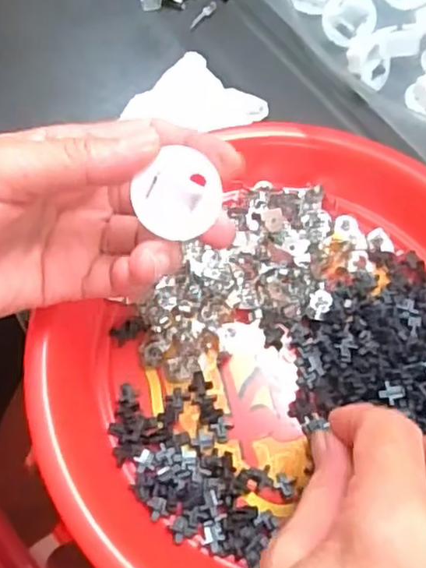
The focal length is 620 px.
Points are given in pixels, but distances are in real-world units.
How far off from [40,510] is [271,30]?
1.985 feet

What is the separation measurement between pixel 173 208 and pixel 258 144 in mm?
115

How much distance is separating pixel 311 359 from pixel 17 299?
0.443 ft

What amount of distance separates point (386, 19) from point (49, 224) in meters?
0.27

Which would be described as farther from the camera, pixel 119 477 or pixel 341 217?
pixel 341 217

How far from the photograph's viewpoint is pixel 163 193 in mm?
230

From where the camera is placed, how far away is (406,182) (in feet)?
1.07

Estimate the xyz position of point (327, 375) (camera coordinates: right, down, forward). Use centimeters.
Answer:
(5.1, 3.9, 29.5)

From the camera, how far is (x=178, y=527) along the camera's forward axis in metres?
0.27

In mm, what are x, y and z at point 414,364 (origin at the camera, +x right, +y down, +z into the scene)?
(90, 34, 294)

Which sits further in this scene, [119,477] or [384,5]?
[384,5]

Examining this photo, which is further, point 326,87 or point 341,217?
point 326,87

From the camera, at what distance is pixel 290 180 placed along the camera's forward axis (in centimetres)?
33.5

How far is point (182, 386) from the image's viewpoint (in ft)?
0.96

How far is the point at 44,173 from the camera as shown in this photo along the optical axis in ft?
0.70

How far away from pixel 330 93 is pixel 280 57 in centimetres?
4.0

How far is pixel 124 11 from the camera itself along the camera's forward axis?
384 mm

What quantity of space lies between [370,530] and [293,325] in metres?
0.13

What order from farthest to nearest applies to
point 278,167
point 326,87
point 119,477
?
point 326,87 → point 278,167 → point 119,477

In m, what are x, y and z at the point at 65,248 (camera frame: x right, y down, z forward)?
(-0.060, -0.015, 0.249)

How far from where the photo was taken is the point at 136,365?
0.30m

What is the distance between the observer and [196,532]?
26.8 centimetres

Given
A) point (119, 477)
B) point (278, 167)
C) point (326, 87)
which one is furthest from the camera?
point (326, 87)
